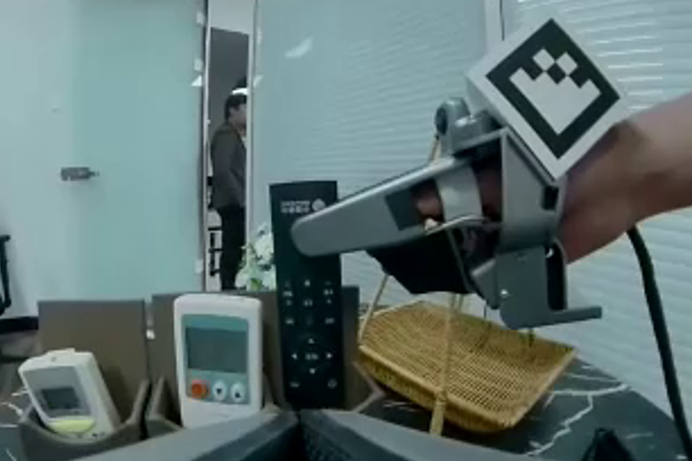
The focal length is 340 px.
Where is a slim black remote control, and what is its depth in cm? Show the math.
Position in the image: (308, 294)
Edges: (276, 296), (342, 293)
Size in pixels = sqrt((342 - 276)^2 + (296 - 293)^2) = 66 px
Physical size: about 4.1 cm
Distance from the camera = focal length * physical size / size in pixels = 340 * 4.1 / 66 = 21.1 cm
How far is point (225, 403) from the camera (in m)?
0.21
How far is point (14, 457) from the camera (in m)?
0.23
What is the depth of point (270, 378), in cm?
25.4
